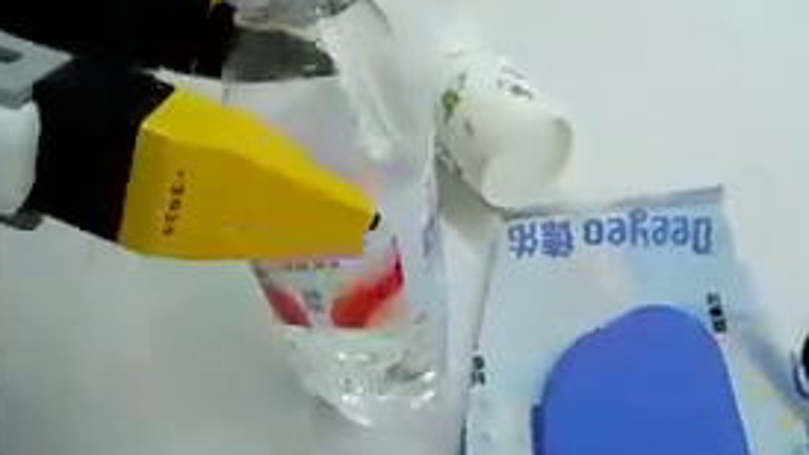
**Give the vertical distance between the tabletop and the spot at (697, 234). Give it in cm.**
1.8 cm

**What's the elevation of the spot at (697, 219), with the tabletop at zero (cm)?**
2.1 cm

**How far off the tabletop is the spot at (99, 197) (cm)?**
14.2 cm

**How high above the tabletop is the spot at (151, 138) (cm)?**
14.9 cm

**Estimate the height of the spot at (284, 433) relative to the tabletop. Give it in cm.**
0.0 cm

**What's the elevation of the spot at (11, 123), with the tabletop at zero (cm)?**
15.9 cm

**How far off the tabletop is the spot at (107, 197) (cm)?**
14.2 cm

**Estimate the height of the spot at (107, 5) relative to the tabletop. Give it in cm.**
14.9 cm

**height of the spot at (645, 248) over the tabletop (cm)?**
1.6 cm

